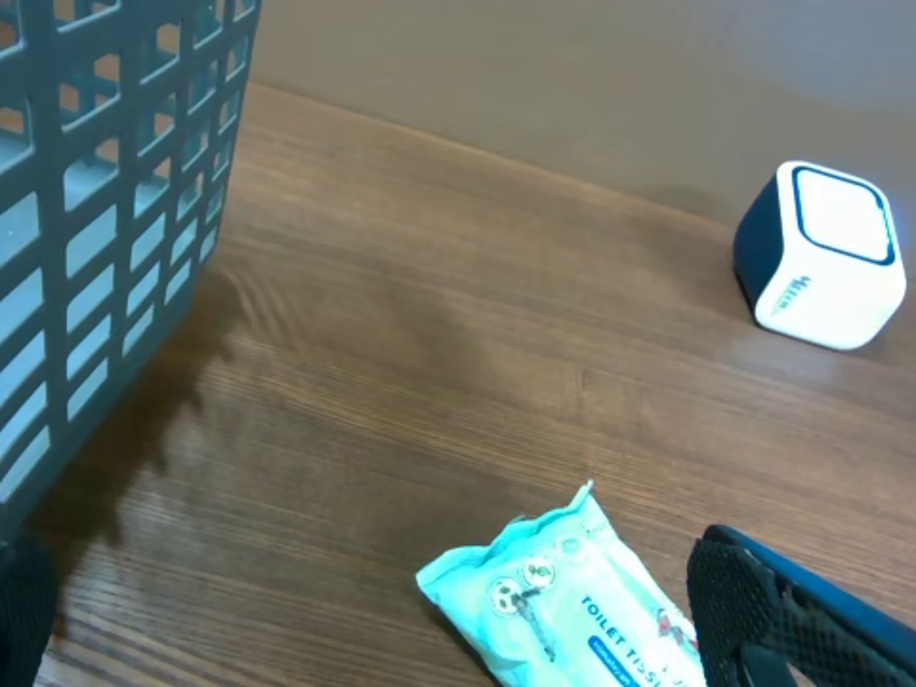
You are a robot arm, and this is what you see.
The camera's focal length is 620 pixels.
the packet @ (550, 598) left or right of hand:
Right
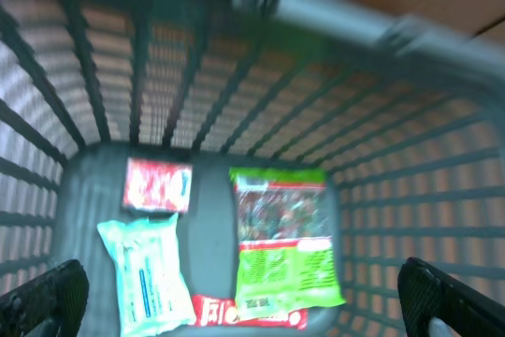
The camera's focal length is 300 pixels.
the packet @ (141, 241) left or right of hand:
Left
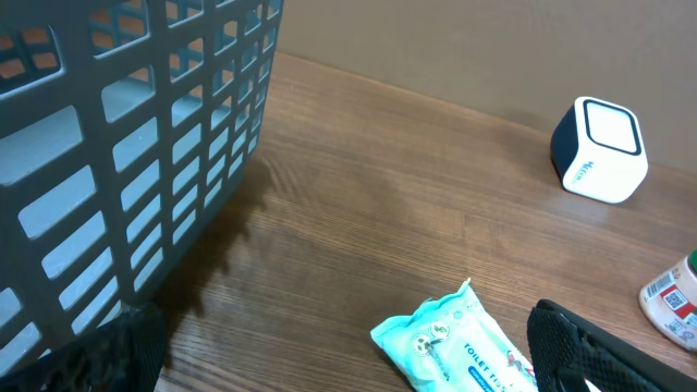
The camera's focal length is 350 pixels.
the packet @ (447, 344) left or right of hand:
Right
